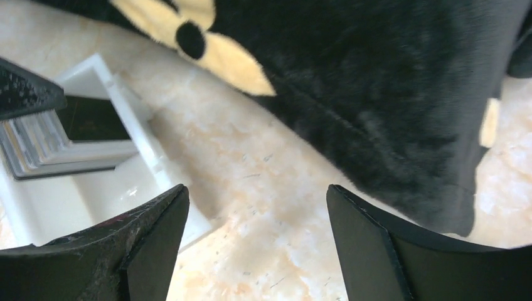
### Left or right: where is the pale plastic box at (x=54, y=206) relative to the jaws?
Left.

